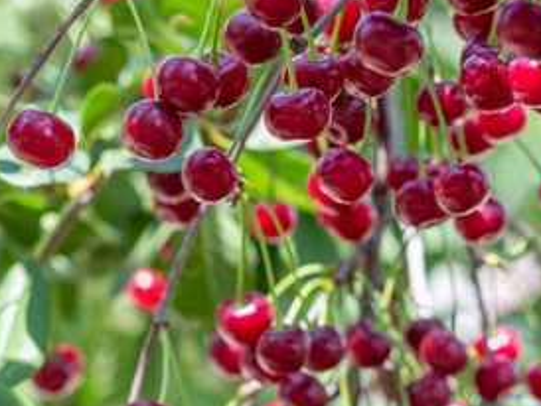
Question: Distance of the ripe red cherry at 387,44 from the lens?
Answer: 44.5 centimetres

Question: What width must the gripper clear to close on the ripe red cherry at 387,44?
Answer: 1.9 centimetres

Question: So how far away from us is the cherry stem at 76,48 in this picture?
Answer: 45.2 centimetres

